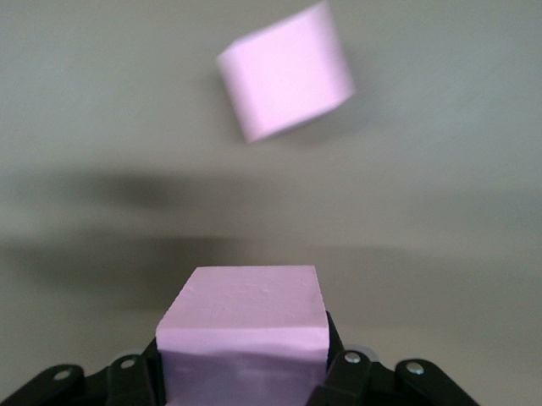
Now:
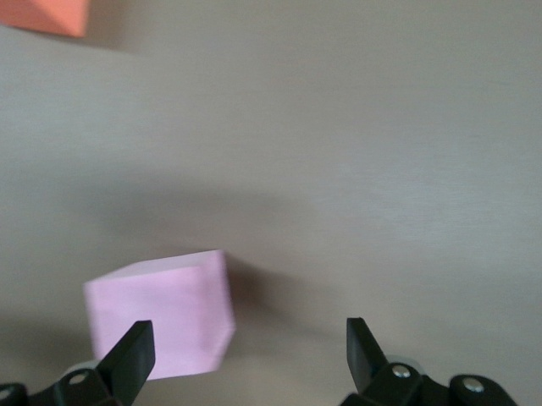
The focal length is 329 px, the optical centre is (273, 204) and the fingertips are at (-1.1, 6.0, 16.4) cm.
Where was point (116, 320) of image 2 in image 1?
[262, 76]
